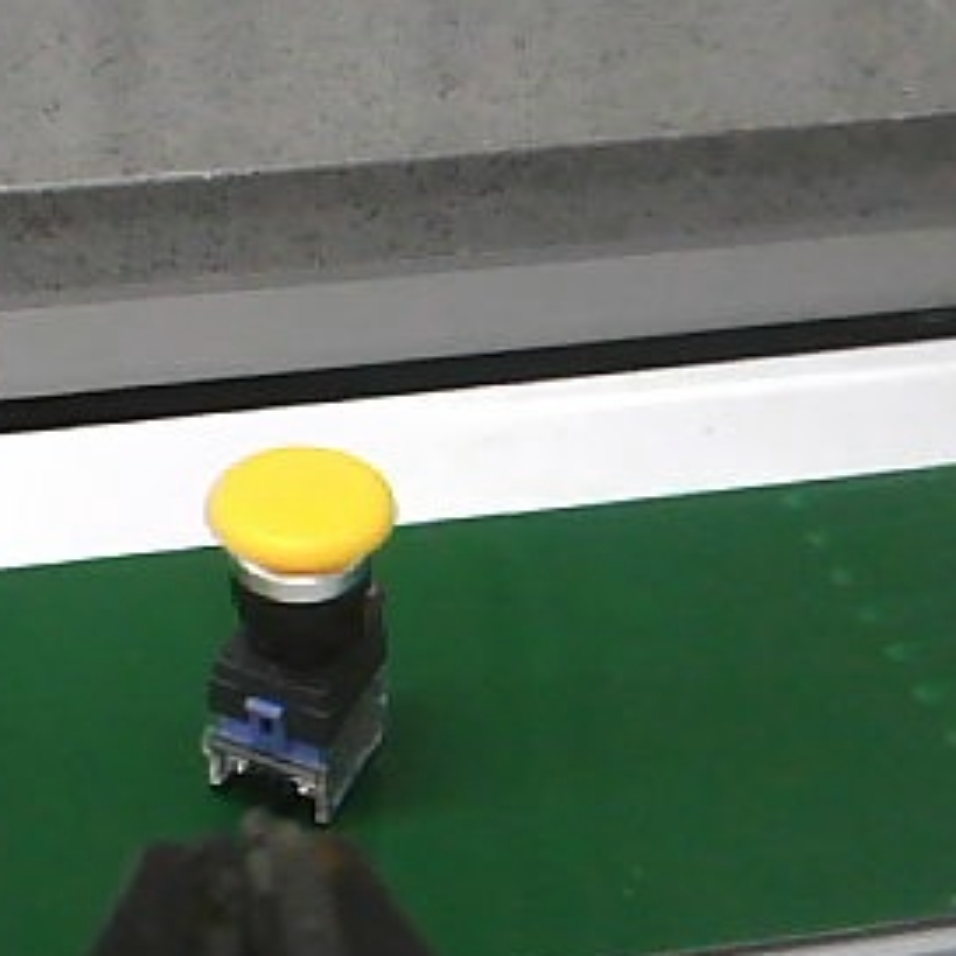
1. How far away does the yellow button at pixel (x=288, y=513) sit from the point where this was shot?
[A] 5 inches
[B] 13 inches
[C] 8 inches
[B] 13 inches
2. Compared to 0.74 inches, is the yellow button at pixel (x=288, y=513) wider?
[A] No
[B] Yes
[B] Yes
